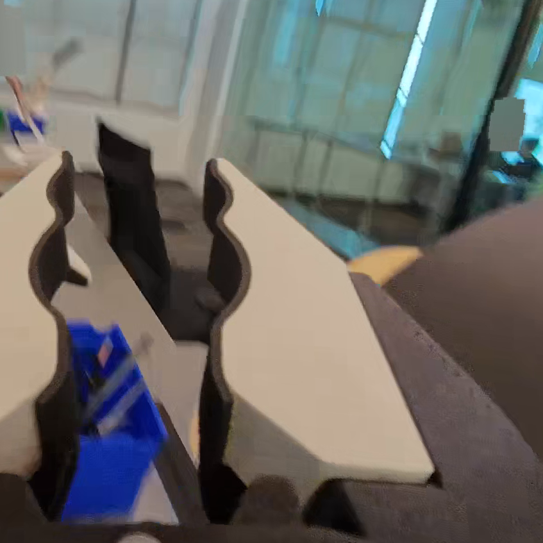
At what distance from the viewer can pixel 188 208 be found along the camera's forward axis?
474.9 centimetres

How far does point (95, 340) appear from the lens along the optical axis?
62.7 cm

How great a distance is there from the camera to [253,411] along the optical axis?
73 millimetres

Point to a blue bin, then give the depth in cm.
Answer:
[108, 437], 49.7 cm

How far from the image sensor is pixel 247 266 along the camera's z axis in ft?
0.32

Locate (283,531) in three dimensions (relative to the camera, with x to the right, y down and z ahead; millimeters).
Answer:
(0, 26, 58)

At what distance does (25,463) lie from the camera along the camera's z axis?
0.222 feet

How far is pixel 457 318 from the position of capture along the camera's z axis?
399 millimetres

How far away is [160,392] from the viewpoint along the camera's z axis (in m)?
0.72

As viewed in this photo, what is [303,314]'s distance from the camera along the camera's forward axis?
3.51 inches
